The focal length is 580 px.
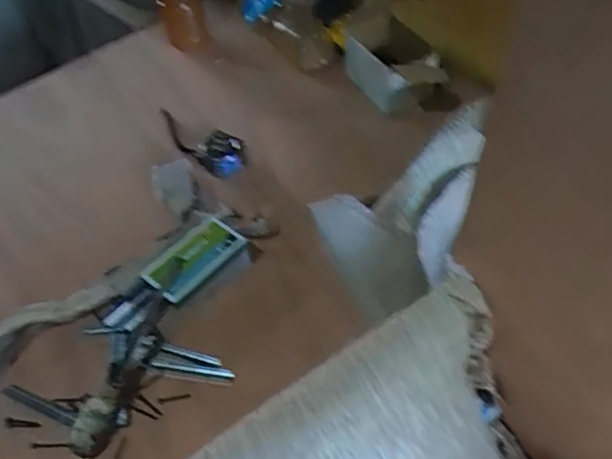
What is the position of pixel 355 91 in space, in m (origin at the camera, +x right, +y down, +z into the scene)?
(0.081, -0.227, 0.954)

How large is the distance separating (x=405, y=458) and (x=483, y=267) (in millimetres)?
152

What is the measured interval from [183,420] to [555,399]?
1.285 ft

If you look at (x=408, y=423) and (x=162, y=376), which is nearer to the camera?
(x=408, y=423)

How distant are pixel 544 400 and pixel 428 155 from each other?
0.342 meters

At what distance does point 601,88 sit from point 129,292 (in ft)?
1.834

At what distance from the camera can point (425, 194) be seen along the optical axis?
0.694 m

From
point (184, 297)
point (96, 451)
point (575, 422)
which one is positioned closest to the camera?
point (575, 422)

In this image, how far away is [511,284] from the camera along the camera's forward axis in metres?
0.422

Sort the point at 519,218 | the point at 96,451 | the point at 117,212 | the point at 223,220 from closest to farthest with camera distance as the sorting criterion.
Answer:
the point at 519,218 → the point at 96,451 → the point at 223,220 → the point at 117,212

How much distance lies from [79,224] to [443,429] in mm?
660

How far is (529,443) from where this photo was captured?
0.475 meters

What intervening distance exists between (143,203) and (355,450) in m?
0.558

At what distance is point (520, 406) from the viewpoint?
46.8 centimetres

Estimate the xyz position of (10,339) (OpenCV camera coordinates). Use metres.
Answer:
(-0.355, 0.132, 0.694)

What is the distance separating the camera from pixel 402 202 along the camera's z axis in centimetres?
68.7

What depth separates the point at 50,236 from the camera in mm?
912

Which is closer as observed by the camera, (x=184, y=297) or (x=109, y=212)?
(x=184, y=297)

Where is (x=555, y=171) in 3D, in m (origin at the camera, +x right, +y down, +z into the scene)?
(0.151, -0.035, 0.351)

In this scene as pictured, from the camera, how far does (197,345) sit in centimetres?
68.4

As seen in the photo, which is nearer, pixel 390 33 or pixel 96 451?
pixel 96 451

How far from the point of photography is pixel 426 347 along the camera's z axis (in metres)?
0.447

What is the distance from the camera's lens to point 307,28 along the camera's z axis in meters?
1.077
